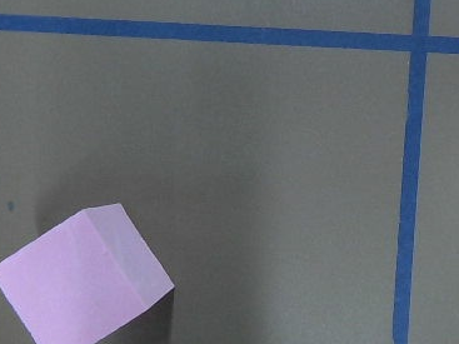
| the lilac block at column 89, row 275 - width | 79 millimetres |
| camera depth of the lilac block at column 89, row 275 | 302 millimetres |
